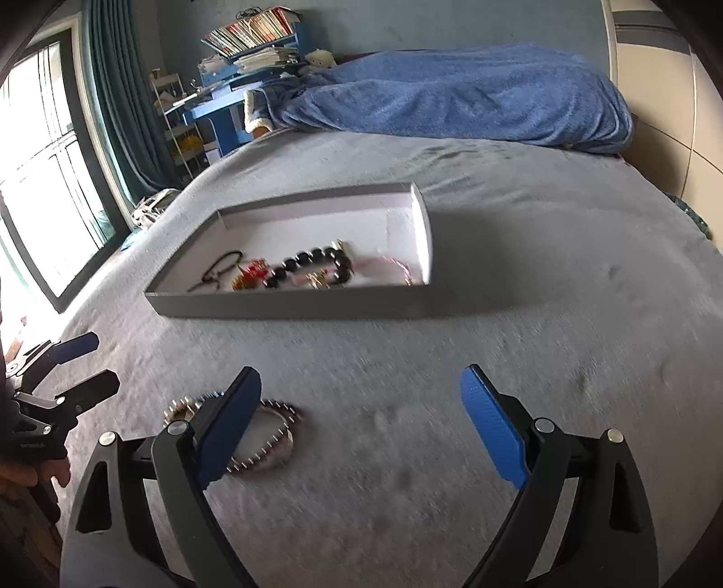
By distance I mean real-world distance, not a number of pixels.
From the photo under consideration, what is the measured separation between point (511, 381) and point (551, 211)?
0.29m

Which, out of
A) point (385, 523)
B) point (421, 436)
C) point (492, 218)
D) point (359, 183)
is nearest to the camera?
point (385, 523)

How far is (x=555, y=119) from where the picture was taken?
20.85 inches

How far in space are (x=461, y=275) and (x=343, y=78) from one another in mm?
1169

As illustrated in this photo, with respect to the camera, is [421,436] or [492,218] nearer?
[421,436]

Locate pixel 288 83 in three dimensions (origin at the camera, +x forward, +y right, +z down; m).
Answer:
(0.896, -0.296, -0.901)

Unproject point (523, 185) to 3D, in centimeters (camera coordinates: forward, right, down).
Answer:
(38.5, 28.1, -18.8)

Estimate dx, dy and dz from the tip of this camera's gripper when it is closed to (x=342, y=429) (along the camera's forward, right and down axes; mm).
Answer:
(30, -11, 46)

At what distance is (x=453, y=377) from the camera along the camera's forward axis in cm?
17.3

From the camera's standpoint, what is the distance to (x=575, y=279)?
0.22 m

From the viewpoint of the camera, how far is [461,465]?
0.426 ft

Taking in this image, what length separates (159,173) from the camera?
148.6cm

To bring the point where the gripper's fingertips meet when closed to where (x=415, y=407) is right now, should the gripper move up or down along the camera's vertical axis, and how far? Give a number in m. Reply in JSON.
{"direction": "down", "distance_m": 0.033}

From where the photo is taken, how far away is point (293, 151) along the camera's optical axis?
70.8 cm

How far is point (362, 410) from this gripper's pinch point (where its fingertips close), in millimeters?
52

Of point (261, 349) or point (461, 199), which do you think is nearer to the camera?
point (261, 349)

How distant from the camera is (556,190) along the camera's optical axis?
0.37 meters

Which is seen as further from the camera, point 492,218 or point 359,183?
point 359,183

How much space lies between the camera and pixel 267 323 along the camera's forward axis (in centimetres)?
23.4

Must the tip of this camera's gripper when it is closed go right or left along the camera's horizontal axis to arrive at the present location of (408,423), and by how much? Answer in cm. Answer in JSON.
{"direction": "right", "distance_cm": 3.0}

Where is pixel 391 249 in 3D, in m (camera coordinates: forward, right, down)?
(0.284, 0.035, -0.049)

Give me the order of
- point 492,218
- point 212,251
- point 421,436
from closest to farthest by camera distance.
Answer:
point 421,436 → point 492,218 → point 212,251

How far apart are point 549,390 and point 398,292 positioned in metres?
0.13

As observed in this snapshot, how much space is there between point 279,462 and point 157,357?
17.5cm

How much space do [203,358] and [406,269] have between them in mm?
200

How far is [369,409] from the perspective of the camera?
167 millimetres

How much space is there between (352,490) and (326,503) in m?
0.02
